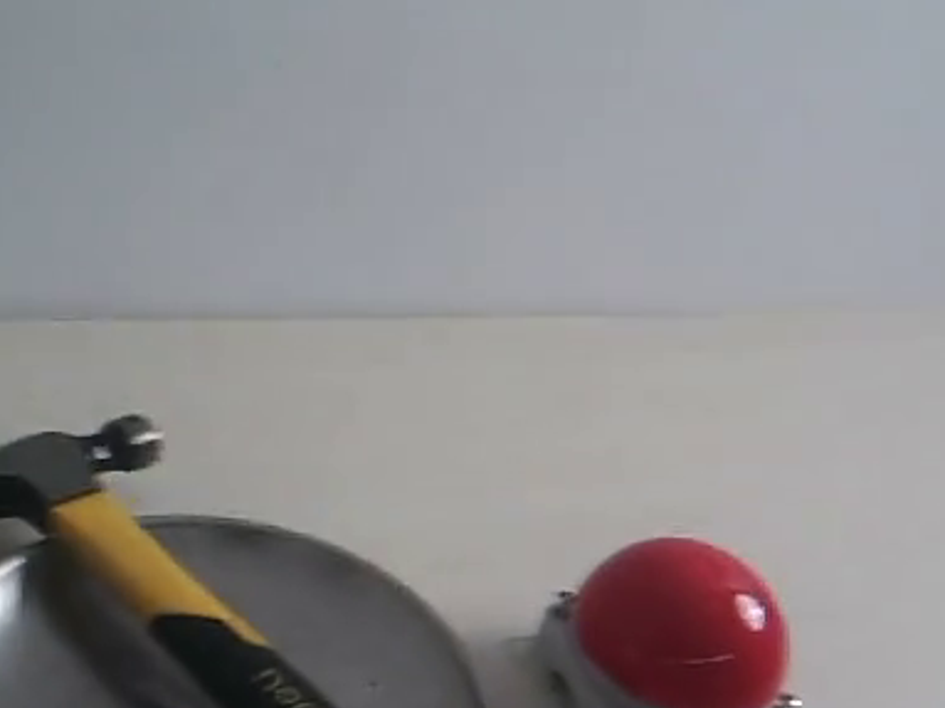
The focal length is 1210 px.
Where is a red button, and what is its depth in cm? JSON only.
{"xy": [677, 617], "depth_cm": 46.9}
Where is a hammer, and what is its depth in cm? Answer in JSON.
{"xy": [35, 479], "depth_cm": 46.7}
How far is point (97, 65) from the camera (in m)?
0.547
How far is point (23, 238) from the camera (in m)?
0.587
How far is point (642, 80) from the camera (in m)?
0.692
